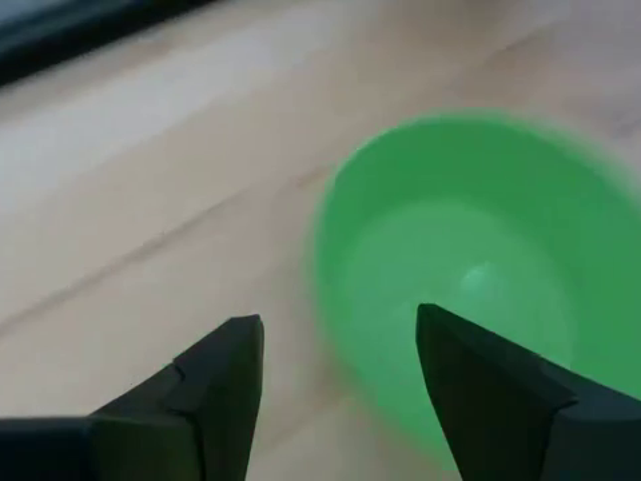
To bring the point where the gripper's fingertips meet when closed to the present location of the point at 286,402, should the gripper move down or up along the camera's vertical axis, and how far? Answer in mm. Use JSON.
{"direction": "down", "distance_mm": 41}

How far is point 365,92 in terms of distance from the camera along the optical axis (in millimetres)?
235

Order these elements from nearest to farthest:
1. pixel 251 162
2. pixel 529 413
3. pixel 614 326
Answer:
1. pixel 529 413
2. pixel 614 326
3. pixel 251 162

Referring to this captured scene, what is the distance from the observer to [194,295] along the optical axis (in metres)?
0.18

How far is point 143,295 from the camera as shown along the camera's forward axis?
6.86 inches

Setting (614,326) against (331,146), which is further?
(331,146)

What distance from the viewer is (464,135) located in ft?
0.51

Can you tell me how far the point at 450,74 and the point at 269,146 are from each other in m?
0.11

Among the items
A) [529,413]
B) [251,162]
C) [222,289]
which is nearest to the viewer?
[529,413]

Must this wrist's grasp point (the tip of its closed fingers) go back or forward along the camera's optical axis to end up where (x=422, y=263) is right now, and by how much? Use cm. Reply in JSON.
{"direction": "forward", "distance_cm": 5.6}

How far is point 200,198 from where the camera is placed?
0.20 metres

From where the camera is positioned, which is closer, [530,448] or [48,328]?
[530,448]

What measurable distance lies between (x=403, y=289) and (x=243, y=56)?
16.0cm

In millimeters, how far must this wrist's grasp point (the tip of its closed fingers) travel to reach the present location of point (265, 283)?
78

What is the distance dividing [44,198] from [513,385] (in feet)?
0.66

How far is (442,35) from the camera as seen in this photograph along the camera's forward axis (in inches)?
10.28

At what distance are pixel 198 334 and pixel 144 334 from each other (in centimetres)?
2.1

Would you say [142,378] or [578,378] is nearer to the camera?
[578,378]

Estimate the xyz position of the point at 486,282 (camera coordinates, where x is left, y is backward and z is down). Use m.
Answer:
(-0.062, -0.166, 0.016)

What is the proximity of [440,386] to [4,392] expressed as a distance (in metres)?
0.16

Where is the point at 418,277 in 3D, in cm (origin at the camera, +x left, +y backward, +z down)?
(-3.7, -16.5, 1.4)

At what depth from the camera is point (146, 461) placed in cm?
4.3

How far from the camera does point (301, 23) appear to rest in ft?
0.83

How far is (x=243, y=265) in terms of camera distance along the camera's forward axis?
0.605 ft

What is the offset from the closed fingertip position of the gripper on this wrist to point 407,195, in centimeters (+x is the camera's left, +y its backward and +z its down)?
(-2.9, -5.5, -3.7)

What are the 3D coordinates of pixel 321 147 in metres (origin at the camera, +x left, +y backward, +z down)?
(0.000, -0.216, -0.046)

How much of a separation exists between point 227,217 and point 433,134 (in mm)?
94
